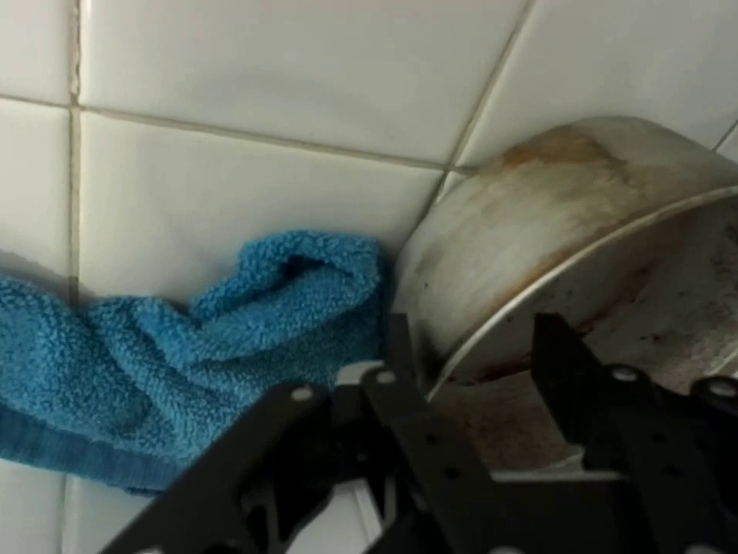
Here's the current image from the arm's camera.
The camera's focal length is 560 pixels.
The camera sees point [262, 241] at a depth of 17.2 centimetres.
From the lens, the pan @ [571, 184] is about 15.8 centimetres away.
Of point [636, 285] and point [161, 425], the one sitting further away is point [636, 285].
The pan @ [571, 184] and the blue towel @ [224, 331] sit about 10.9 centimetres from each other.
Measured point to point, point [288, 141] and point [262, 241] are 3.1 centimetres apart.
